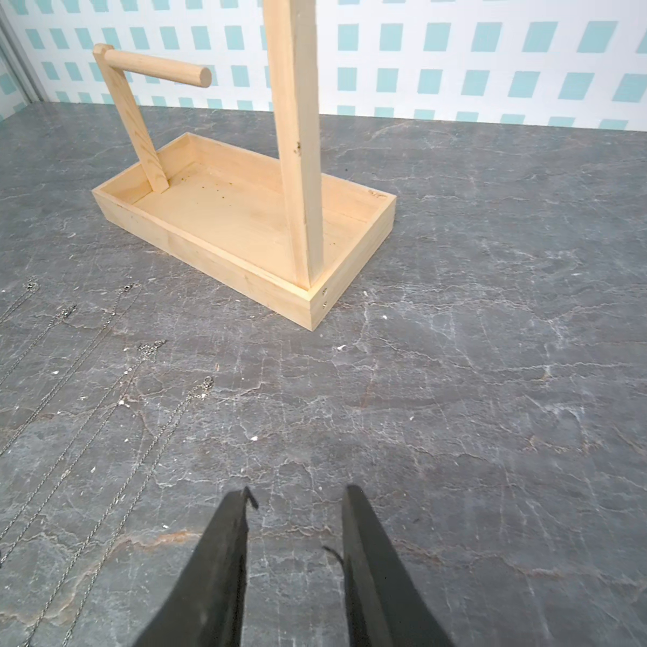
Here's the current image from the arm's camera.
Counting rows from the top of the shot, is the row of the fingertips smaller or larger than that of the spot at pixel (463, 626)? Smaller
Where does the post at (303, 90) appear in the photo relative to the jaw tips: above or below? Above
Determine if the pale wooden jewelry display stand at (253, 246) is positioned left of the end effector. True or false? True
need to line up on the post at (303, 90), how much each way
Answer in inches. 0.1 inches right and 4.0 inches up
